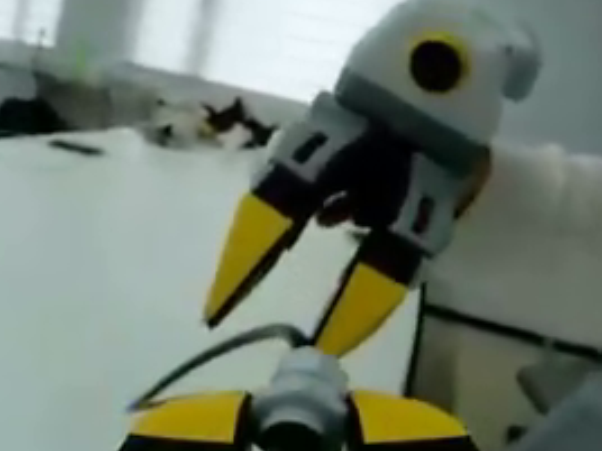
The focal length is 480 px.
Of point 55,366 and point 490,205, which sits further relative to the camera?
point 55,366

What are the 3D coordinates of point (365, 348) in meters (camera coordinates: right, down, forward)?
(0.089, 0.172, 0.642)

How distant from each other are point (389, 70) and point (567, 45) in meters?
2.434

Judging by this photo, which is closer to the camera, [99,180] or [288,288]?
[288,288]

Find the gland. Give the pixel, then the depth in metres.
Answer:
[302,400], 0.099 metres

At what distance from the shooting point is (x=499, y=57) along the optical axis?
19.0cm

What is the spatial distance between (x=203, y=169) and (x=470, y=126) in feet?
4.218

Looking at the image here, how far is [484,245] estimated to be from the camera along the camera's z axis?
29.7cm

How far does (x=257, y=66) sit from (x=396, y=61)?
247.3cm

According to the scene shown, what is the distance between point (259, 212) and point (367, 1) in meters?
2.424

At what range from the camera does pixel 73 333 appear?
1.663ft

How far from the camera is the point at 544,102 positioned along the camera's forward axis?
2.166 meters

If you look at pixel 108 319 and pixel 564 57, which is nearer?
pixel 108 319

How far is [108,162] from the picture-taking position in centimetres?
123.1

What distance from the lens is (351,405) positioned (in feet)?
0.333

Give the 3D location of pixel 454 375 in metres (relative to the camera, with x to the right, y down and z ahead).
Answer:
(0.724, 0.723, 2.095)

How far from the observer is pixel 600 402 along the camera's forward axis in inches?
8.64

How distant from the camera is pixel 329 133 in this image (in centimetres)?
21.0
